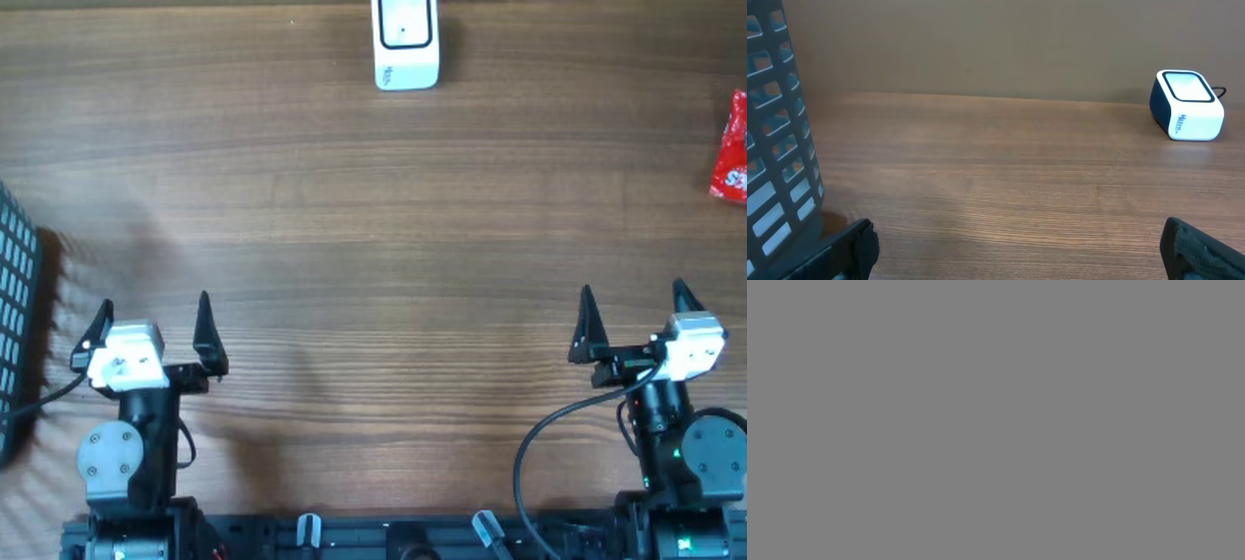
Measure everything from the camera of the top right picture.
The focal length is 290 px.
Prompt: Left of the end effector or right of it, where's the basket at x=769, y=124?
Response: Left.

Prompt: How far should I advance the hand so its fingertips are level with the basket at x=769, y=124?
Response: Roughly 12.6 cm.

